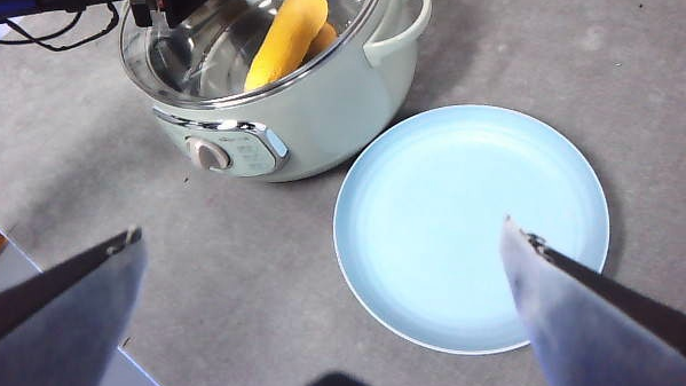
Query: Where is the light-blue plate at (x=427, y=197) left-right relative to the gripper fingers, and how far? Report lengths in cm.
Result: Looks like 8.2 cm to the right.
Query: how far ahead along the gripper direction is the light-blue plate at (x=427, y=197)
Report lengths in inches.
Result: 10.3 in along the approach axis.
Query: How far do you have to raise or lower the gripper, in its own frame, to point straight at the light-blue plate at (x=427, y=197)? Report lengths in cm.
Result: The gripper should go 12.3 cm down.
